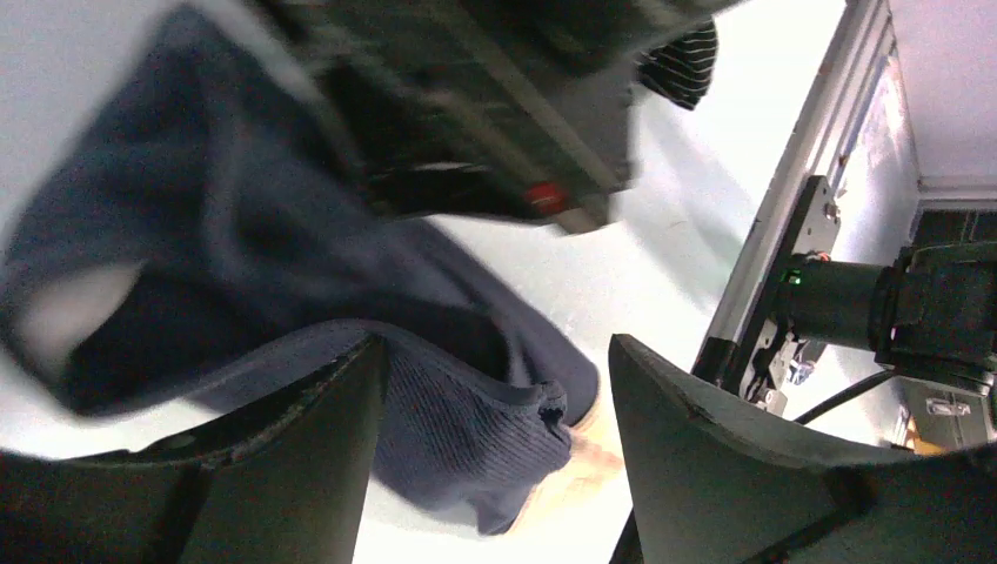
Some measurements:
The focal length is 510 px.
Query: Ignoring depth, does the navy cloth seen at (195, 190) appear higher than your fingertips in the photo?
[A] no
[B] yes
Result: B
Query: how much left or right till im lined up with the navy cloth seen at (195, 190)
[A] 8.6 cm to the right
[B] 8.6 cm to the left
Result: B
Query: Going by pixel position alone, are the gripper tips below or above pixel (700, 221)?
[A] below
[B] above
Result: A
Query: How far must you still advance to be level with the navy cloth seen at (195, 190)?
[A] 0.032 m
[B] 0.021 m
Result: A
